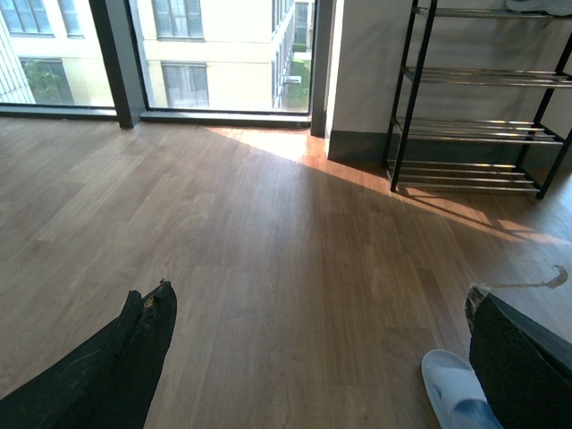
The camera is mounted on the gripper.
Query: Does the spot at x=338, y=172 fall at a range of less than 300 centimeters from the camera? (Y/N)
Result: Y
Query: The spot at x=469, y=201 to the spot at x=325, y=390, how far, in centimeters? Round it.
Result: 81 centimeters
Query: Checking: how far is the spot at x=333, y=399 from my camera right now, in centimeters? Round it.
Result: 59 centimeters
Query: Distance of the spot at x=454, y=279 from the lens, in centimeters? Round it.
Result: 82 centimeters
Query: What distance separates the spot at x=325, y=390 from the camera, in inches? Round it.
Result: 24 inches
